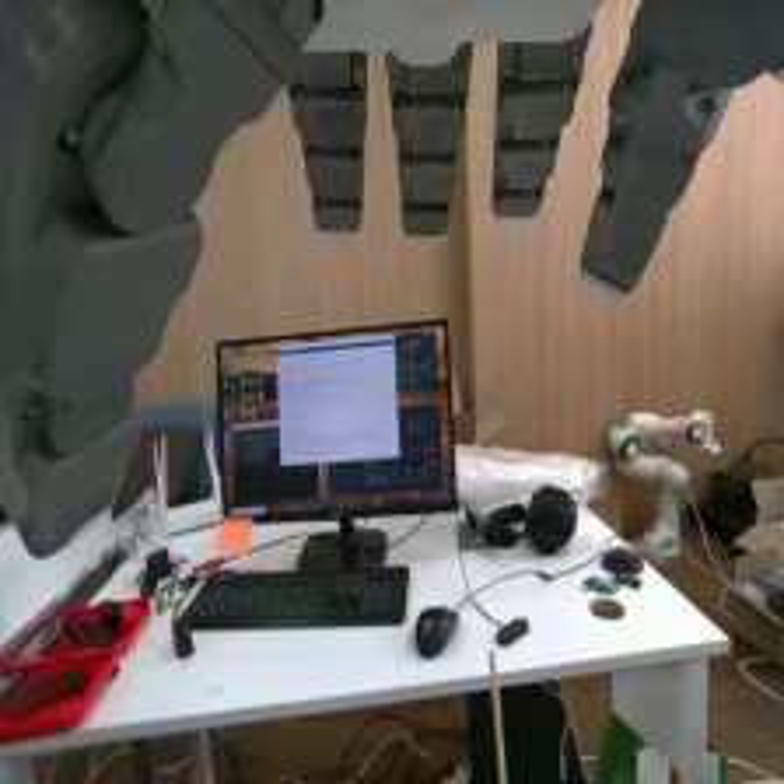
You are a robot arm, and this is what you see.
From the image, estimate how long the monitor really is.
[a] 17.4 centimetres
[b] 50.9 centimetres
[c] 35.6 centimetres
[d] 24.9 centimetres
[b] 50.9 centimetres
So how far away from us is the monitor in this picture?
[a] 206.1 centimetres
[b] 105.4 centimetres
[b] 105.4 centimetres
